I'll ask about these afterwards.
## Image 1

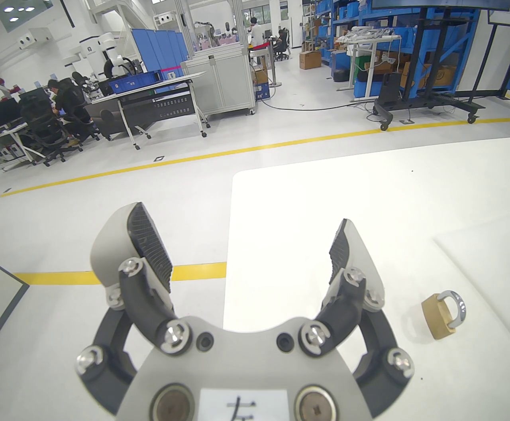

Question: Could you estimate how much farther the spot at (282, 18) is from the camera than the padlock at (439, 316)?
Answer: 5.32 meters.

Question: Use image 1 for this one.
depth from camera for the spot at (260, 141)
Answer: 2.20 meters.

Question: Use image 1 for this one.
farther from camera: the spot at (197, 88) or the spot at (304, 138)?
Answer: The spot at (197, 88).

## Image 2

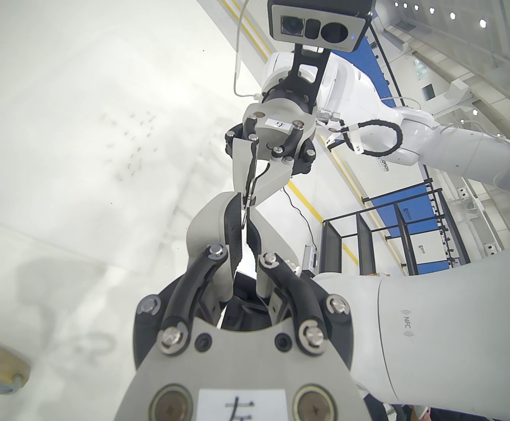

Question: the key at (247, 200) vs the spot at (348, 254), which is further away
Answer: The spot at (348, 254).

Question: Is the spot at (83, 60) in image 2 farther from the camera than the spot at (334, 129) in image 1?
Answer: No.

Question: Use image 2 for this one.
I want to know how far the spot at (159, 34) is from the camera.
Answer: 0.33 meters.

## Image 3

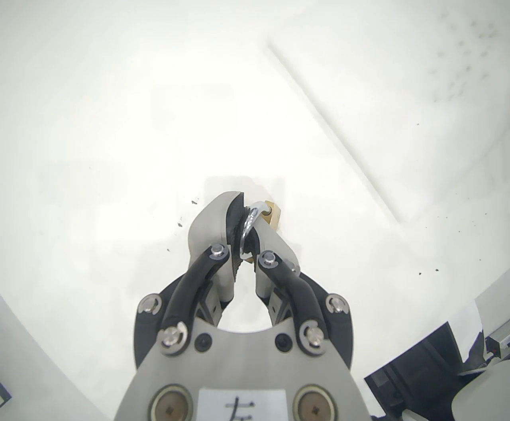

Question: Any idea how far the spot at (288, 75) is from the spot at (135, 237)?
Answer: 0.19 meters.

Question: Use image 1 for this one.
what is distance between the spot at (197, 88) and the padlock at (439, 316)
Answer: 3.32 meters.

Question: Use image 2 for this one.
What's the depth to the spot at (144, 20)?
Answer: 0.31 meters.

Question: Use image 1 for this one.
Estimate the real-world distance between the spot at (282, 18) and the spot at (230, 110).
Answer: 5.26 meters.

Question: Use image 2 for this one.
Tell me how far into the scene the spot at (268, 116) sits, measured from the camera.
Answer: 0.19 meters.

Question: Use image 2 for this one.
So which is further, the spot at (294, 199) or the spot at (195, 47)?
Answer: The spot at (294, 199).

